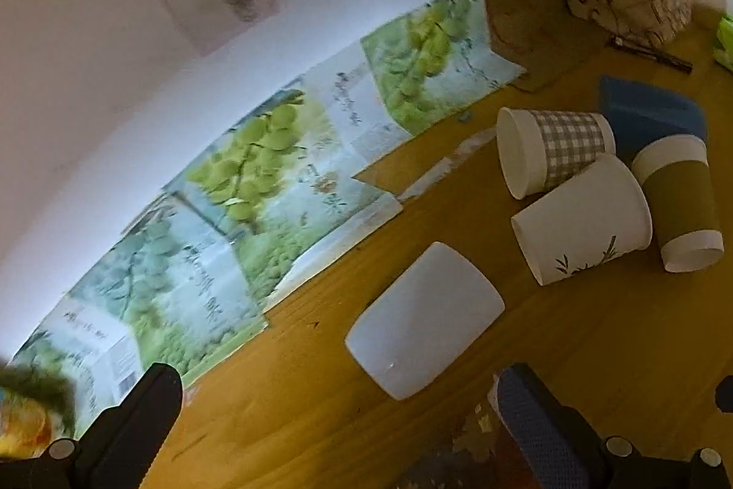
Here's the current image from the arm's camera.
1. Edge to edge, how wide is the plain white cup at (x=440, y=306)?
Just about 2.4 in.
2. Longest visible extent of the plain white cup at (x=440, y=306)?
Probably 3.5 in.
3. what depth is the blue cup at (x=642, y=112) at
The depth is 8.0 in.
